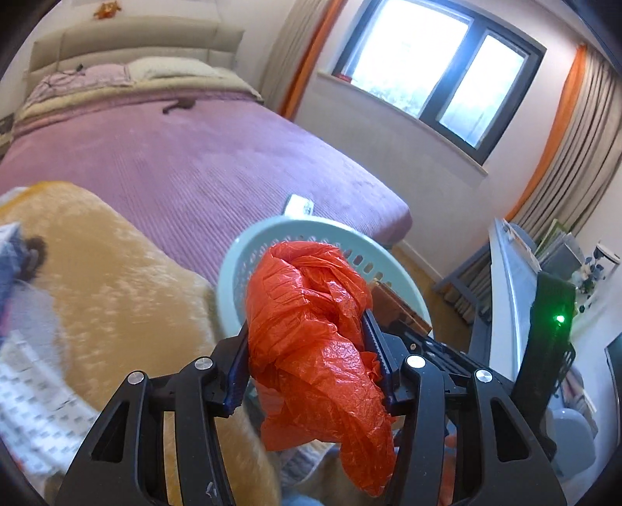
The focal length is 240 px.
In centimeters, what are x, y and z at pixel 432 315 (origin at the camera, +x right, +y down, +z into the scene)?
(81.8, 38.5, 143.4)

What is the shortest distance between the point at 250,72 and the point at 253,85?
17.3 cm

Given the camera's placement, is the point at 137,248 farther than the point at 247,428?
Yes

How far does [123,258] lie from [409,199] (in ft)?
5.897

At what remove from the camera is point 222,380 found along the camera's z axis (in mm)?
70

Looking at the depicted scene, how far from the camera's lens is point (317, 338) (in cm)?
9.1

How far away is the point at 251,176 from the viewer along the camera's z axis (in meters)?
0.680

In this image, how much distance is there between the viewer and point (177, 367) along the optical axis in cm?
12.3

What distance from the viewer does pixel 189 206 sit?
491 mm

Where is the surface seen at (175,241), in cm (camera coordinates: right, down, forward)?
(-26.5, -3.3, 41.4)

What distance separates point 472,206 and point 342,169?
3.349ft

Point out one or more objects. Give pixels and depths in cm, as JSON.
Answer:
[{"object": "purple bed", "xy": [175, 155], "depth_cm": 61.6}, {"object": "tan rug", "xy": [116, 279], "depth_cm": 13.4}, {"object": "crumpled orange plastic bag", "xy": [311, 342], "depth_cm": 9.0}, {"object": "pale green basket", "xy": [233, 265], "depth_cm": 19.8}]

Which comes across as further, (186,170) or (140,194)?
(186,170)

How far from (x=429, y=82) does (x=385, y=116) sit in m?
0.488

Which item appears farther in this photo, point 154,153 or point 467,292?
point 467,292

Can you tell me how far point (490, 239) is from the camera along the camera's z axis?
1.016 meters

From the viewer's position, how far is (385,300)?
0.195 m

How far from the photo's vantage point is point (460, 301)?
1537 millimetres
